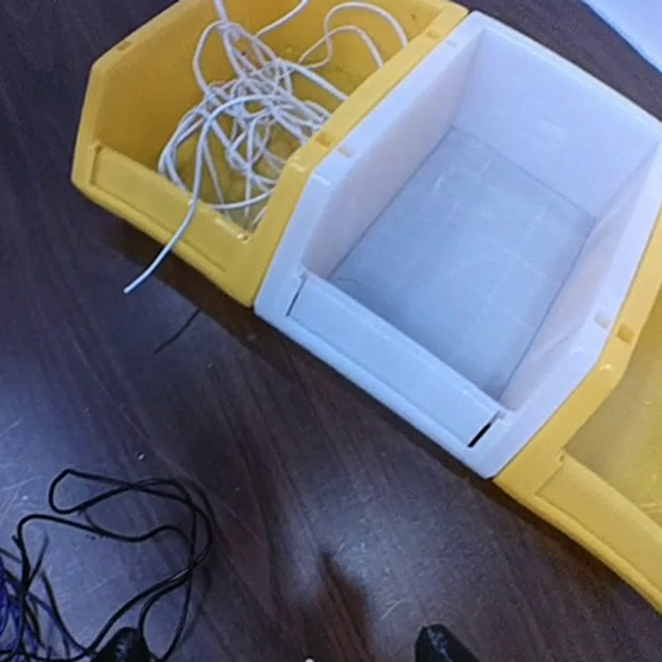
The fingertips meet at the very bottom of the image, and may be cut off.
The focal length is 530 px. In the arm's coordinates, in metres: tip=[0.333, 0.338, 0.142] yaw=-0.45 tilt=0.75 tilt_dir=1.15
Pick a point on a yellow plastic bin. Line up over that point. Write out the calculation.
Yellow plastic bin: pixel (141, 90)
Where the gripper would land: (290, 602)
Gap right in the picture: about -0.067 m
Gap up in the picture: about 0.230 m
Picture right, in the arm's axes = (cos(yaw), sin(yaw)) = (cos(-0.45), sin(-0.45)) = (0.900, -0.435)
Picture up, in the arm's axes = (-sin(yaw), cos(yaw)) = (0.435, 0.900)
Move = gap right * picture right + gap up * picture up = -0.067 * (0.900, -0.435) + 0.230 * (0.435, 0.900) = (0.040, 0.236) m
New position = tip + move = (0.333, 0.338) + (0.040, 0.236) = (0.373, 0.574) m
Length of the move = sqrt(0.040^2 + 0.236^2) = 0.239 m
Lined up to begin with (within 0.02 m)? 0.239 >= 0.02, so no
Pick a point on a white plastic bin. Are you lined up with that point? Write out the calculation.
White plastic bin: pixel (458, 254)
Where the gripper would land: (290, 602)
Gap right in the picture: about 0.088 m
Gap up in the picture: about 0.159 m
Picture right, in the arm's axes = (cos(yaw), sin(yaw)) = (cos(-0.45), sin(-0.45)) = (0.900, -0.435)
Picture up, in the arm's axes = (-sin(yaw), cos(yaw)) = (0.435, 0.900)
Move = gap right * picture right + gap up * picture up = 0.088 * (0.900, -0.435) + 0.159 * (0.435, 0.900) = (0.148, 0.105) m
New position = tip + move = (0.333, 0.338) + (0.148, 0.105) = (0.481, 0.443) m
Length of the move = sqrt(0.148^2 + 0.105^2) = 0.181 m
Lined up (within 0.02 m)? 0.181 >= 0.02, so no
